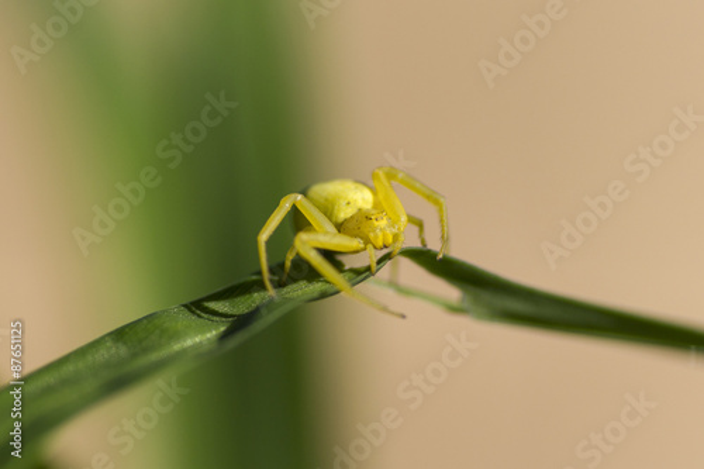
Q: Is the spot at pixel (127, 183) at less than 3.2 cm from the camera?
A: No.
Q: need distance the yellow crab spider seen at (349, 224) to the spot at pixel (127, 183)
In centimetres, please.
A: Approx. 1.6 cm.
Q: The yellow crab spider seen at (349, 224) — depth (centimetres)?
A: Approx. 7.8 cm.
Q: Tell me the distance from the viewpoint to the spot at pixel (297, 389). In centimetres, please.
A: Approx. 6.9 cm.
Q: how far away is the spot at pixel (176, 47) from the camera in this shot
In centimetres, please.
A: Approx. 7.5 cm.
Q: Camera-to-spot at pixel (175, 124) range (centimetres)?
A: Approx. 7.2 cm.
